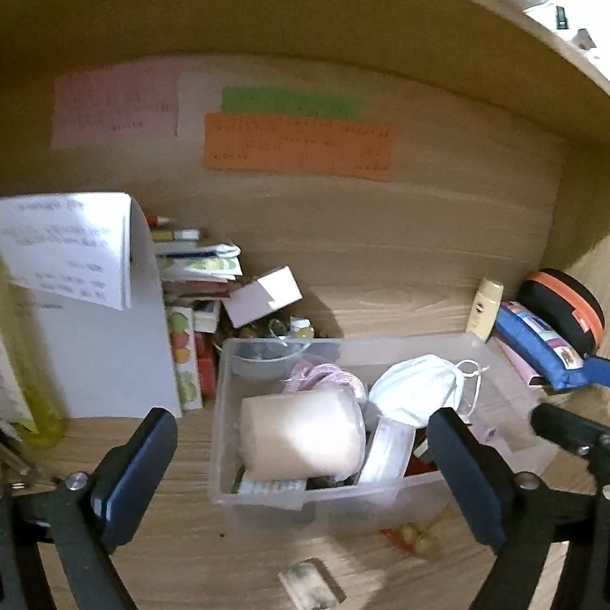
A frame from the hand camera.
Q1. If a flash went off at the camera, which object would its light reach first, the white face mask or the small square packet seen at x=312, y=596?
A1. The small square packet.

Q2. Taking x as the pixel column, increasing rightward, which object would argmin over x return: the pale roll or the white face mask?
A2. The pale roll.

Q3. To tow the white face mask closer to the centre of the photo, which side of it should the rope be tied to, left or right?
A3. Left.

Q4. If someone wrongly assumed the white face mask and the small square packet seen at x=312, y=596 were equally far from the camera, would they overestimate or underestimate how big the white face mask is compared with the small square packet seen at x=312, y=596?
A4. Underestimate.

